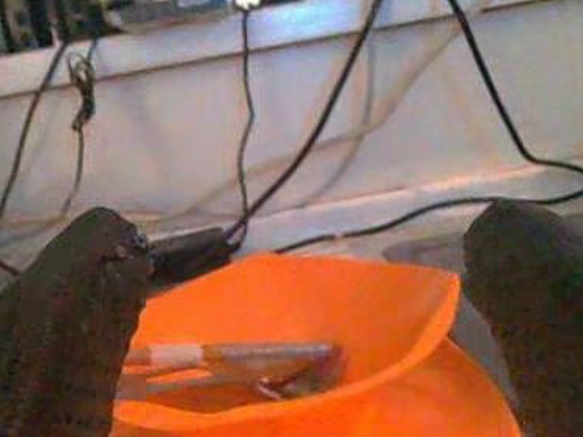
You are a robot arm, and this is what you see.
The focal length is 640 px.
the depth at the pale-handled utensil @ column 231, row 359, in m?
Estimated at 0.351 m.
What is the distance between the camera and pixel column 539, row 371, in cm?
Looks like 8.4 cm.
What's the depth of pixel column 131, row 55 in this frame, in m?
It's 0.610 m away.
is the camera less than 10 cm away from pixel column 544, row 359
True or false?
True
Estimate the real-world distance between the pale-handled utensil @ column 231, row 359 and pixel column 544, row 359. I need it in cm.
Around 28.1 cm, point to point.
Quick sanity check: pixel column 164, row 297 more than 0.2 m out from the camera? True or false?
True
